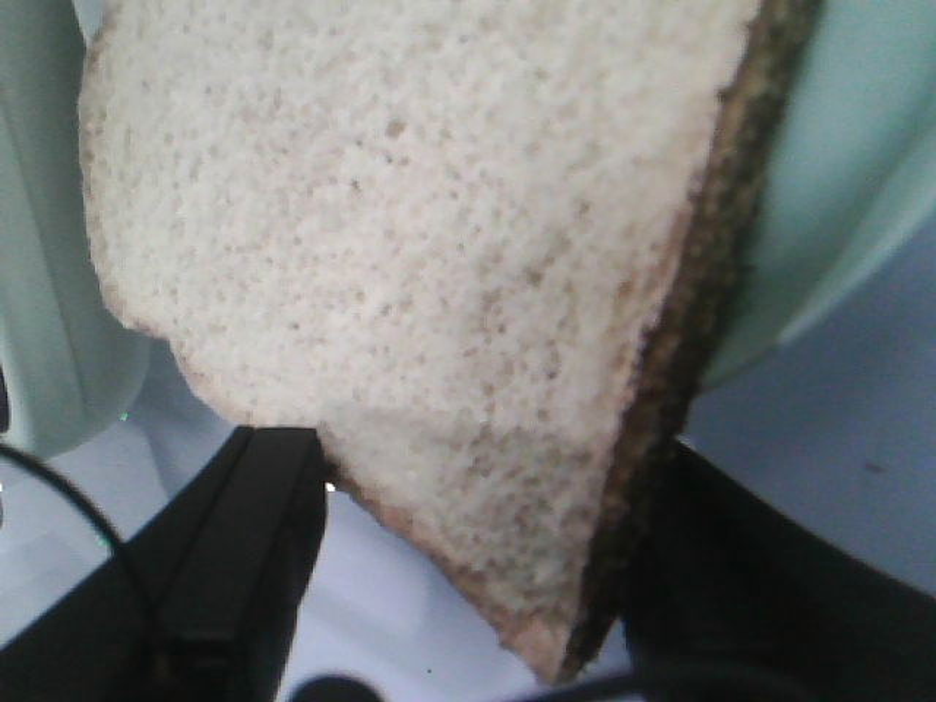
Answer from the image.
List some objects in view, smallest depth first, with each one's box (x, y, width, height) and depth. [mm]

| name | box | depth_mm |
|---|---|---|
| pale green plate | [705, 0, 231, 386] | 82 |
| pale green plate | [0, 0, 149, 456] | 178 |

